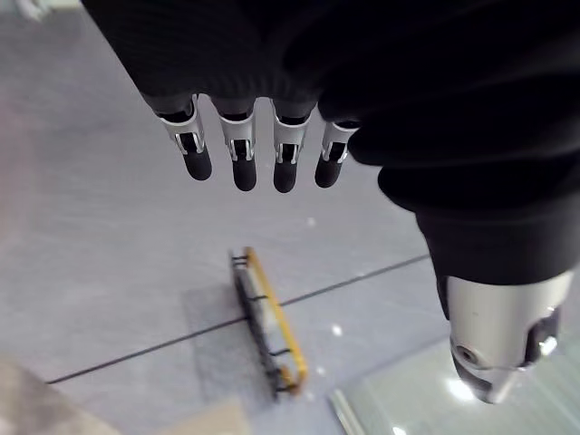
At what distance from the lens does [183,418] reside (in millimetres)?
448

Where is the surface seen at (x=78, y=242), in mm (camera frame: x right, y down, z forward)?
(-588, 49, 731)

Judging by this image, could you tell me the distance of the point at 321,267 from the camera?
713 mm

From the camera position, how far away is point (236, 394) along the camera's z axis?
18.80 inches

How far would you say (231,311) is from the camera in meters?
0.600

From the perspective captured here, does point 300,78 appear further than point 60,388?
No

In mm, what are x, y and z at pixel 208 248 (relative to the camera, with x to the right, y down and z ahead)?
(-239, 66, 741)

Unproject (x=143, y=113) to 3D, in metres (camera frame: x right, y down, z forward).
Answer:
(-0.689, -0.501, 1.226)

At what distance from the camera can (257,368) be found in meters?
0.512

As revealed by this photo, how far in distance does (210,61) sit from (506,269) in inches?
7.12

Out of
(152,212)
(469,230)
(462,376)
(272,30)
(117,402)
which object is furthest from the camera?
(152,212)

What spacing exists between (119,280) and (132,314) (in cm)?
11.0

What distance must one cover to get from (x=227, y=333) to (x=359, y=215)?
0.540 metres

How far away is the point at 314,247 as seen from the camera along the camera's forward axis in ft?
2.504

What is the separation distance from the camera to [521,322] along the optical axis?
0.540ft

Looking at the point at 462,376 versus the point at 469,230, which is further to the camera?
the point at 462,376

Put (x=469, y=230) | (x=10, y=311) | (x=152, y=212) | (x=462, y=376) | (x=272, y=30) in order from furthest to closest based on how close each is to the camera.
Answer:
(x=152, y=212)
(x=10, y=311)
(x=462, y=376)
(x=469, y=230)
(x=272, y=30)

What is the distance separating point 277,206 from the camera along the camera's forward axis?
898 mm

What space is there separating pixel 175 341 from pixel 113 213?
0.500 meters

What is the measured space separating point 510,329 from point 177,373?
529 millimetres

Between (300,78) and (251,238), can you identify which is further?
(251,238)

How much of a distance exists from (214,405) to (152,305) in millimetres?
260

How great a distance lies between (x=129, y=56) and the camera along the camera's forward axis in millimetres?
120
